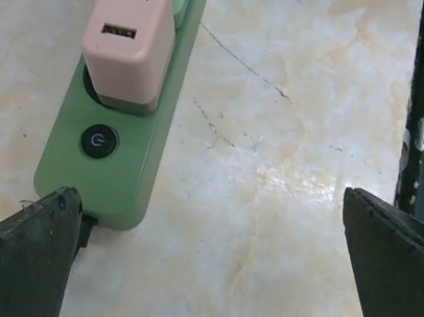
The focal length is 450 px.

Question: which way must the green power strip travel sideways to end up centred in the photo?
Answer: right

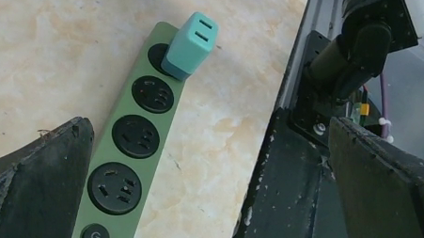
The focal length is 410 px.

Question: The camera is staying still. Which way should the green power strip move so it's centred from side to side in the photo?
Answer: right

